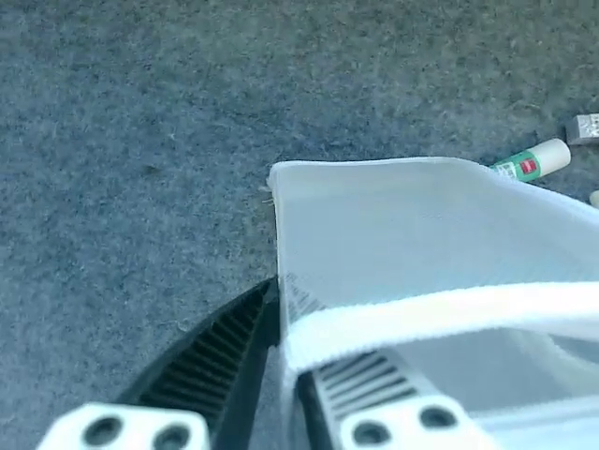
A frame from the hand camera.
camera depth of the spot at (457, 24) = 298 millimeters
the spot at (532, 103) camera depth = 288 millimeters
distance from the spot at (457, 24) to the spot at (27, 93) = 314 millimeters
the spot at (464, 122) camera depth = 289 millimeters
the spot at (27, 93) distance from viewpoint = 312 millimeters
